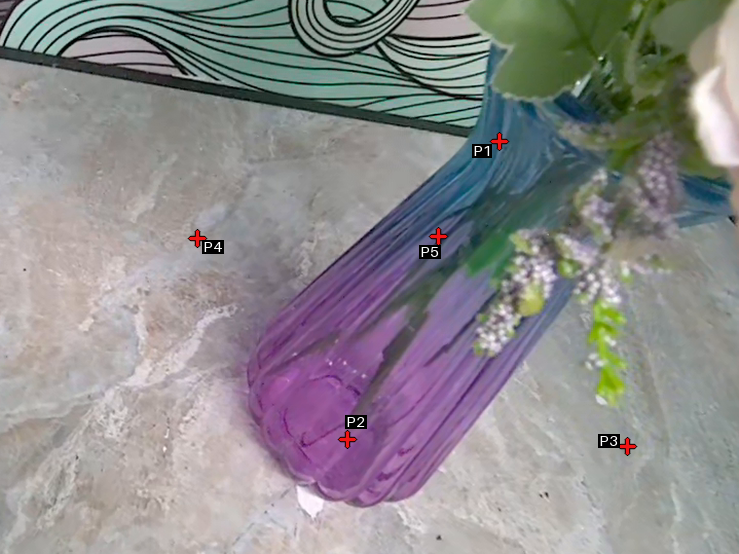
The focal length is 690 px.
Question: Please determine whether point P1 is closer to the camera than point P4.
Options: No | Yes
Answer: Yes

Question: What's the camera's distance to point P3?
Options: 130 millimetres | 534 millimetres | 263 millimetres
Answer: 534 millimetres

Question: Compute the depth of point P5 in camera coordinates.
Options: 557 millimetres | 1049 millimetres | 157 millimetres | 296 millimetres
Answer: 296 millimetres

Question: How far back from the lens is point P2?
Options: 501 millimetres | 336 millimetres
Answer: 336 millimetres

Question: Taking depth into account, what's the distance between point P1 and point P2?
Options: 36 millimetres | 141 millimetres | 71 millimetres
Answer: 141 millimetres

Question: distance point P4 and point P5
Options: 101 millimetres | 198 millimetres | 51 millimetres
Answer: 198 millimetres

